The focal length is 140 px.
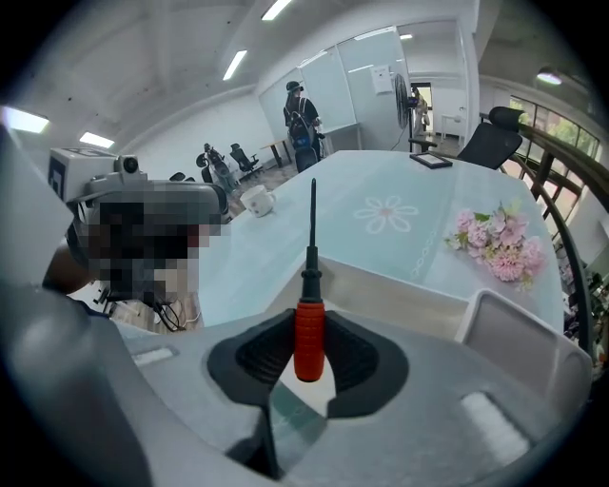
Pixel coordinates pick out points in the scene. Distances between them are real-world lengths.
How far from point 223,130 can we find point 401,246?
519.0 cm

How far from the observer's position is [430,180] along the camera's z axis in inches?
14.37

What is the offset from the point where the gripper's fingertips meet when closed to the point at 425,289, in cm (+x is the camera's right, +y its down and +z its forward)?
(14.1, 0.4, 2.8)

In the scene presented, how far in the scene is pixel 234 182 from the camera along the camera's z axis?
396.4 cm

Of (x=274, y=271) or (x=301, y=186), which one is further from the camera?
(x=301, y=186)

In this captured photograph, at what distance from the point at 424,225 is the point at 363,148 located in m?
3.015

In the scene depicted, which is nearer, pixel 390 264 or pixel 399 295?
pixel 399 295

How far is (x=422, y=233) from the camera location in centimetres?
25.6

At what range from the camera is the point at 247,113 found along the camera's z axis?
3.424 metres

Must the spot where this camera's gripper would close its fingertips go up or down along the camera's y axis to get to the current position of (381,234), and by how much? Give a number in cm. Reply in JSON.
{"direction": "up", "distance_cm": 6.6}

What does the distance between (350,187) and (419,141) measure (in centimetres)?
106.2

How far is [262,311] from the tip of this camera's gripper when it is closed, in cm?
11.5

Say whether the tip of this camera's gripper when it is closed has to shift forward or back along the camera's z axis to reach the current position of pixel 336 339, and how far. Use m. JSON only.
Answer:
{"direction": "back", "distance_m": 0.022}

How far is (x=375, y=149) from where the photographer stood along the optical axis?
2361 millimetres

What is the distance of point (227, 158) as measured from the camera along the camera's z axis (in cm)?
366.6

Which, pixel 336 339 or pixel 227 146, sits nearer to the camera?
pixel 336 339

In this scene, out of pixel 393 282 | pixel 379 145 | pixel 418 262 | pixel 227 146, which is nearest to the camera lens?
pixel 393 282

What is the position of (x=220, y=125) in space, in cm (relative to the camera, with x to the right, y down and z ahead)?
(-258.5, -337.3, 316.1)

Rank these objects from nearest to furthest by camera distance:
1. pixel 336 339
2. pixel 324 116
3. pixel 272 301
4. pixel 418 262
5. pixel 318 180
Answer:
1. pixel 336 339
2. pixel 272 301
3. pixel 418 262
4. pixel 318 180
5. pixel 324 116

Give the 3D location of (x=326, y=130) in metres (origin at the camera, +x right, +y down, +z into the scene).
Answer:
(0.307, -1.863, 2.103)

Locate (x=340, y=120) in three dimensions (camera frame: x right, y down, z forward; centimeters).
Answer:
(63.6, -243.6, 240.1)

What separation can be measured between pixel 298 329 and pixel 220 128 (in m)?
5.240

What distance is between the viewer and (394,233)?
0.929 feet

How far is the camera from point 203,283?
1.211 ft

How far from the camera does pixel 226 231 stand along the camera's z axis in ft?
1.773

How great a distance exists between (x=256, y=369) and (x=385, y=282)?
0.565 ft

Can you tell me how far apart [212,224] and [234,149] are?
4.639 m
